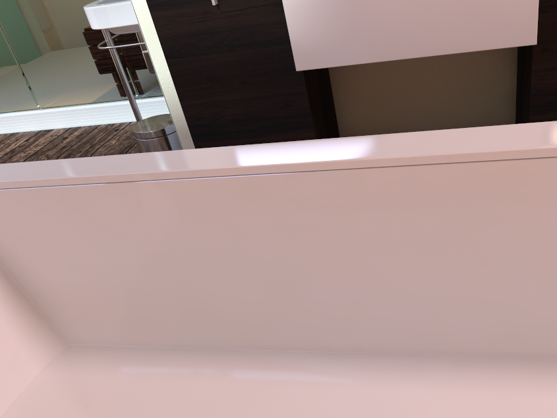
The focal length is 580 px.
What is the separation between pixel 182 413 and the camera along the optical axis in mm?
992

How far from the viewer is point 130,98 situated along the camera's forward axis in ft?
8.70

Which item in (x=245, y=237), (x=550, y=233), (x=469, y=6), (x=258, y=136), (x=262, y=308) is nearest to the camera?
(x=550, y=233)

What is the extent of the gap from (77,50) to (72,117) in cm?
43

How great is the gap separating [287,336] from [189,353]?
0.20 m

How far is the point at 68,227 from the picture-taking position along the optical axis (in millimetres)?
1077

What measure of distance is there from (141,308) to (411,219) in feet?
1.84

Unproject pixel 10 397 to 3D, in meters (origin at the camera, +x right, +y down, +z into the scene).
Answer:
(-0.50, 0.36, 1.10)

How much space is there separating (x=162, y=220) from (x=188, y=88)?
3.01 ft

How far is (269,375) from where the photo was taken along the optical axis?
1031mm

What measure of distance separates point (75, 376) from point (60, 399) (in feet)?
0.18

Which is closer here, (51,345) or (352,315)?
(352,315)

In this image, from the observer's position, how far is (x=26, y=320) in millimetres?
1184

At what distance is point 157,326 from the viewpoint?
1143 mm

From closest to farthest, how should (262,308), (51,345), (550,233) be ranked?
(550,233) < (262,308) < (51,345)

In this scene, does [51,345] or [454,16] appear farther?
[454,16]

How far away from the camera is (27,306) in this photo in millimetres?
1195

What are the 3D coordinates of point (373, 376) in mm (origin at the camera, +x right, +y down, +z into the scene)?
(162, 287, 981)

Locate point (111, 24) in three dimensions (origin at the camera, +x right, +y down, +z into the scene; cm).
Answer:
(-65, -72, 236)

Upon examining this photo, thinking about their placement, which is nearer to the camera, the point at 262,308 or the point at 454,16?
the point at 262,308

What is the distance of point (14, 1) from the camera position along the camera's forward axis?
3.37 meters

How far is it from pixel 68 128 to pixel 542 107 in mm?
2939

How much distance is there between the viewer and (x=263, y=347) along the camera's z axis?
109cm
